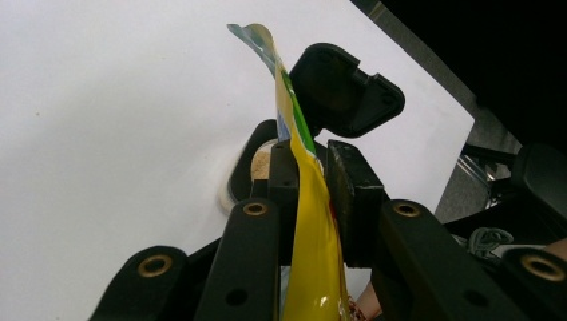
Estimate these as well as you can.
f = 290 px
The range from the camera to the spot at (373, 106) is 19.3 cm.
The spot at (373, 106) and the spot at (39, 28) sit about 30.4 cm from each other.
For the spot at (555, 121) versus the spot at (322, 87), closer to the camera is the spot at (322, 87).
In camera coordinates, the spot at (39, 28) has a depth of 26.4 cm.
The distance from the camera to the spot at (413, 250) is 6.1 cm.
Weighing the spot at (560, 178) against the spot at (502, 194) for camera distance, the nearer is the spot at (560, 178).
